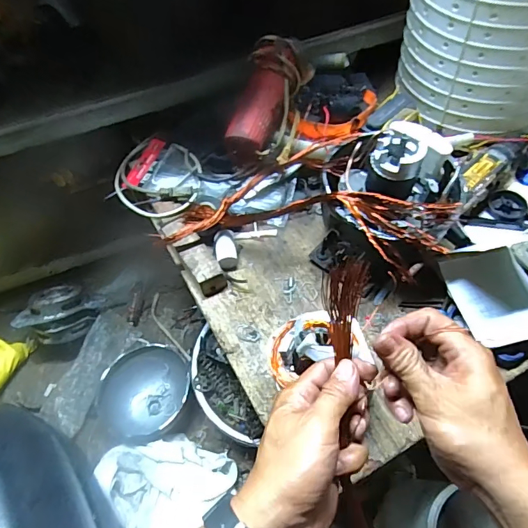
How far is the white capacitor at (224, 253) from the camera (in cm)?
63.8
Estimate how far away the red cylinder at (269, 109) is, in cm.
66.6
